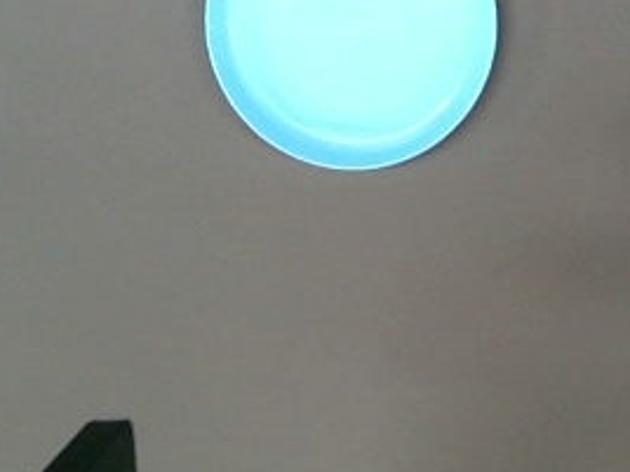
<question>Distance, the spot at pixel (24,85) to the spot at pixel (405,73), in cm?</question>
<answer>About 25.8 centimetres.</answer>
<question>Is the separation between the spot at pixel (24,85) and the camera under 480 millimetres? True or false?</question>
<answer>False.</answer>
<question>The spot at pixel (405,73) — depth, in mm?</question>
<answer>About 579 millimetres.</answer>
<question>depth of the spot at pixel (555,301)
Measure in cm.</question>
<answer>About 60.7 centimetres.</answer>
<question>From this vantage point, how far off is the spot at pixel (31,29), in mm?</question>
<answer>About 628 millimetres.</answer>
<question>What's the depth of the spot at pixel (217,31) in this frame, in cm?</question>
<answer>About 58.6 centimetres.</answer>
